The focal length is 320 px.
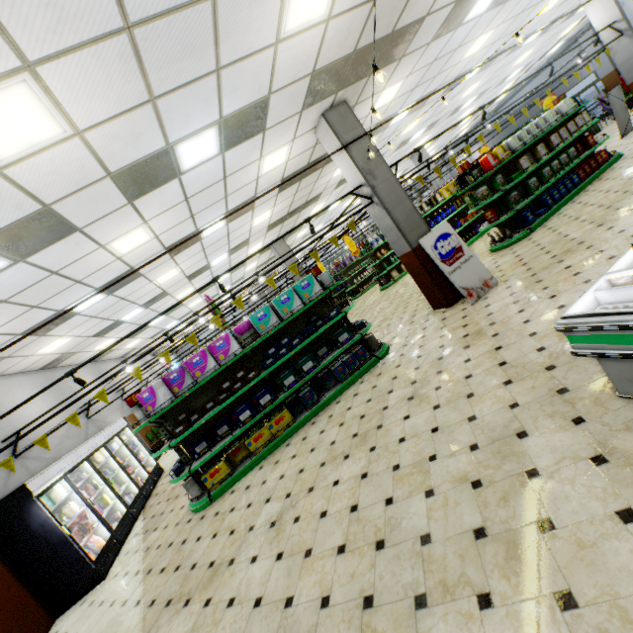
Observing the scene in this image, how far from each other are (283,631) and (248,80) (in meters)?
6.18

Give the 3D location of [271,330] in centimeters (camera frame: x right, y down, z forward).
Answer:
(-90, 29, 630)

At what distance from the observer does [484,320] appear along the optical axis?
17.7 feet

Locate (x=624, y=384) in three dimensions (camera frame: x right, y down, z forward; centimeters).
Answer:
(241, 53, 248)

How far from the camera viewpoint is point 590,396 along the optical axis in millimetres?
2758

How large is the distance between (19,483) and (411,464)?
27.3ft

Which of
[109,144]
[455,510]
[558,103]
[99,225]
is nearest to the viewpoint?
[455,510]

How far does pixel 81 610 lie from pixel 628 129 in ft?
66.9

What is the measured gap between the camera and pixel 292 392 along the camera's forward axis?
6309 millimetres

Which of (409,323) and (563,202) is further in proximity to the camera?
(563,202)

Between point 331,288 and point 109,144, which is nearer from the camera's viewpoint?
point 109,144

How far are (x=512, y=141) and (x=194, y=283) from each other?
37.6ft

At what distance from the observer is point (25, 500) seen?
222 inches

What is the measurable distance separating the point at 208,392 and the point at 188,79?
520cm

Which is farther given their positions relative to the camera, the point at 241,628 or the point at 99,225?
the point at 99,225

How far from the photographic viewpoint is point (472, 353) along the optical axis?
469 cm

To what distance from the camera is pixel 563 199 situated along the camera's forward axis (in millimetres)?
8586

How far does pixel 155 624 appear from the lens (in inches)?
148

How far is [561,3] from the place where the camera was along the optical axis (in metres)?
10.5

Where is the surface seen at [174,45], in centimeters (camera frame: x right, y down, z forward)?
(-146, -279, 325)

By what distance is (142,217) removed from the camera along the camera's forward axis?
19.1ft

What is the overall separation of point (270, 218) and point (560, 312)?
926cm

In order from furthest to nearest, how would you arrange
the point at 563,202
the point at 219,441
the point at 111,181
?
the point at 563,202 > the point at 219,441 > the point at 111,181
